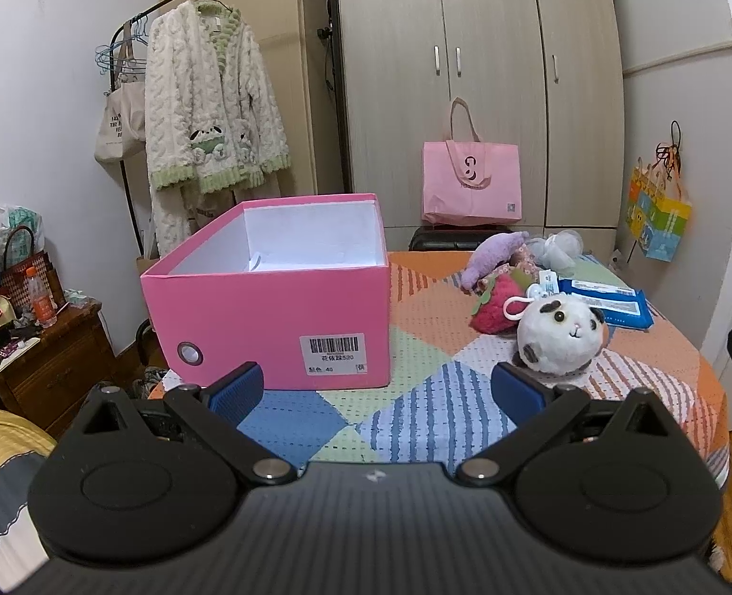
- The surface at <210, 216> to the surface at <354, 419>, how far (cm)? No need to be exact.
= 134
- In the actual world, the surface at <598, 285> is how far from the surface at <459, 308> (cm)? No need to be exact.
= 19
- What's the distance from my viewpoint to the surface at <191, 88> (cm)? No need to be exact.
= 78
- Please identify which of the surface at <598, 285> and the surface at <428, 45> is nearest the camera.
= surface at <598, 285>
- which one is more distant the surface at <354, 419> or the surface at <210, 216>
= surface at <210, 216>
